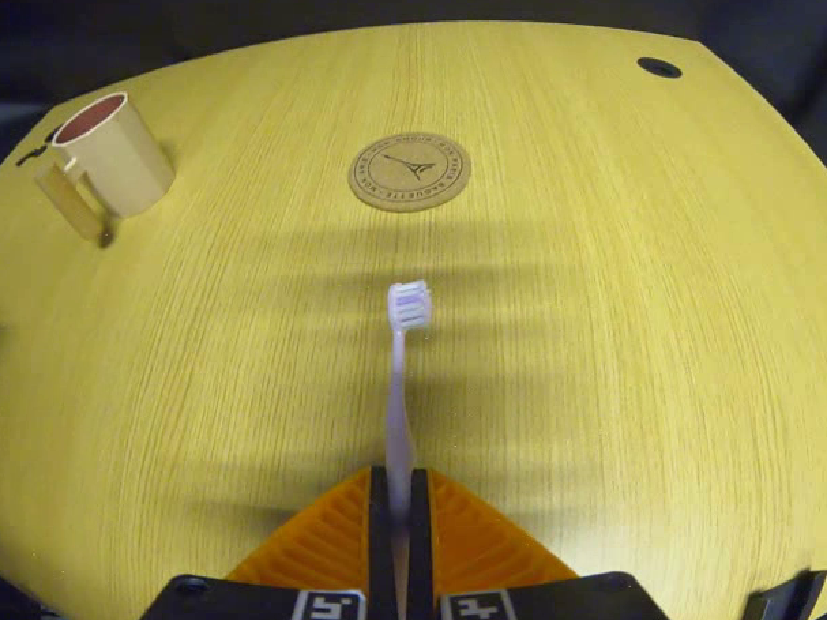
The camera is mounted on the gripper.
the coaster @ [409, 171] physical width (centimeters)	8.8
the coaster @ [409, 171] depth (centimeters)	31.0
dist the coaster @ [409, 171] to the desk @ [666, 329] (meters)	0.213
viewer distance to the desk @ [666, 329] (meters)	0.216
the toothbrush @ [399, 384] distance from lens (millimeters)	162
